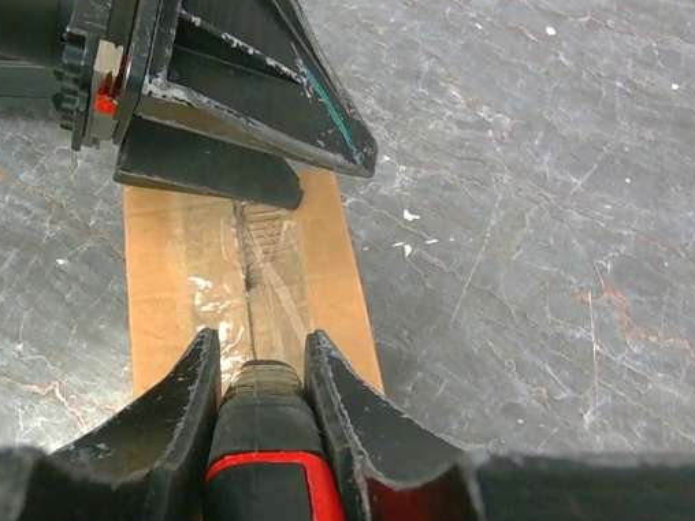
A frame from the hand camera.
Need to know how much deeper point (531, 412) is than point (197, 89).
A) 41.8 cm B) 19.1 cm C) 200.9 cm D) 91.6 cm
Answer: B
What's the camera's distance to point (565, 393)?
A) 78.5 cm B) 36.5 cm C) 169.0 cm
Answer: B
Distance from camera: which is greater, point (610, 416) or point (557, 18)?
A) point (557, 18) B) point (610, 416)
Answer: A
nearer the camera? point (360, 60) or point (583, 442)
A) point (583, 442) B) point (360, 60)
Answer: A
